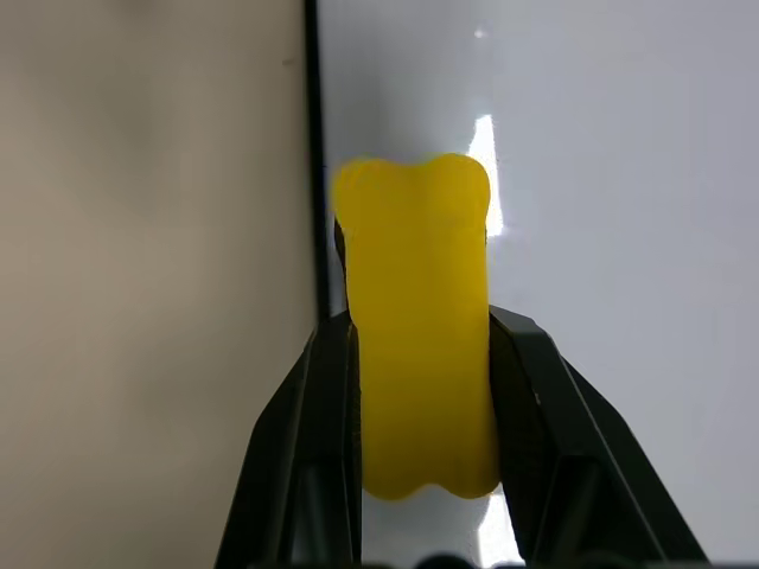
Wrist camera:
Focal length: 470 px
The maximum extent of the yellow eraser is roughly 2 inches.
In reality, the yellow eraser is 1 inch wide.
